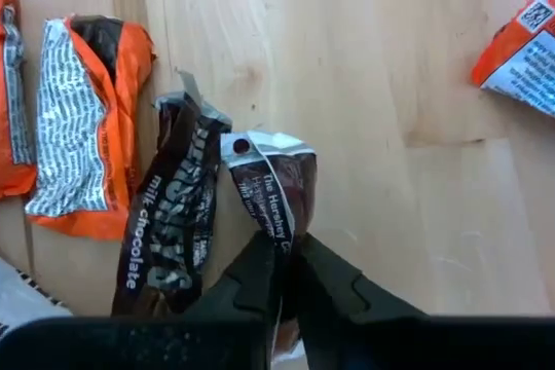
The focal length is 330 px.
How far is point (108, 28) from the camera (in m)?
0.102
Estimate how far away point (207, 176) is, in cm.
10.0
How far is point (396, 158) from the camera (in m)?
0.122
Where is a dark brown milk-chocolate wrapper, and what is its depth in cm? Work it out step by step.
Position in the image: (169, 232)
Endpoints: (137, 192), (215, 207)
Apparent size = √((215 − 137)² + (207 − 192)²) = 79 px
Physical size ≈ 2.3 cm
Depth = focal length × physical size ÷ apparent size = 330 × 2.3 ÷ 79 = 9.6 cm
